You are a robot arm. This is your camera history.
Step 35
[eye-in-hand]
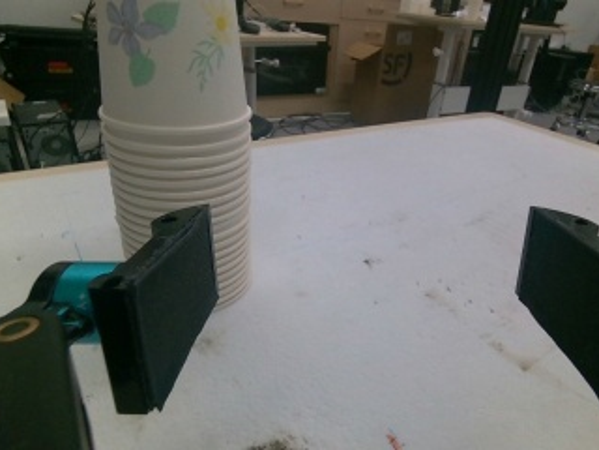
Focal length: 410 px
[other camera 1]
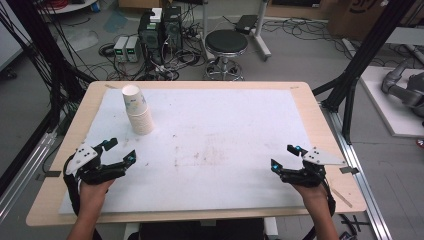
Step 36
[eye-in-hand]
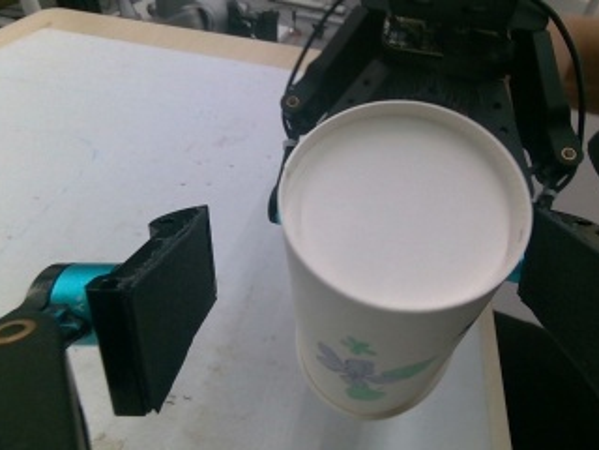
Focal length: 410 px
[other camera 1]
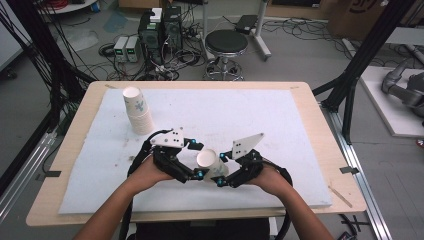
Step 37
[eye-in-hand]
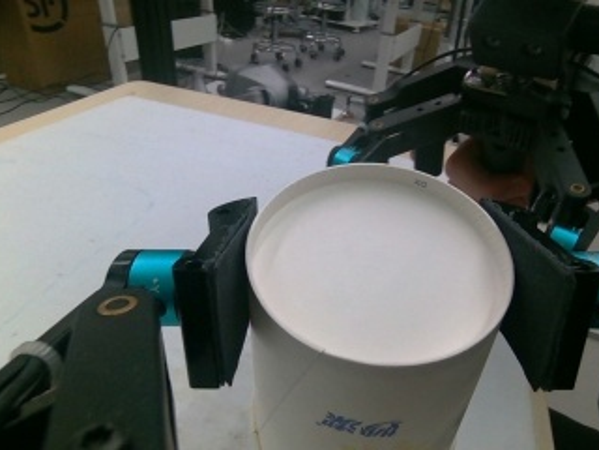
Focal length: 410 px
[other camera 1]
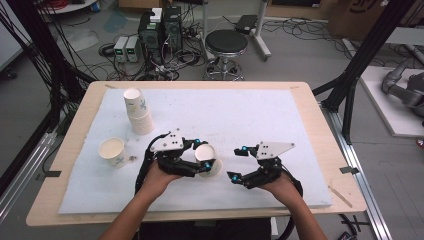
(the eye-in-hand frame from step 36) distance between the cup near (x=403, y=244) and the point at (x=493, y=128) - 9.8 cm
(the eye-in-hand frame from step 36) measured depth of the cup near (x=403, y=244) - 8.1 cm
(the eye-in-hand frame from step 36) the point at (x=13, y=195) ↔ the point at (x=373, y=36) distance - 27.6 cm
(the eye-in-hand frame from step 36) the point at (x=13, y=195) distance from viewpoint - 30.3 cm
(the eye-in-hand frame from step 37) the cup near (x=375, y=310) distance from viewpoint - 8.1 cm
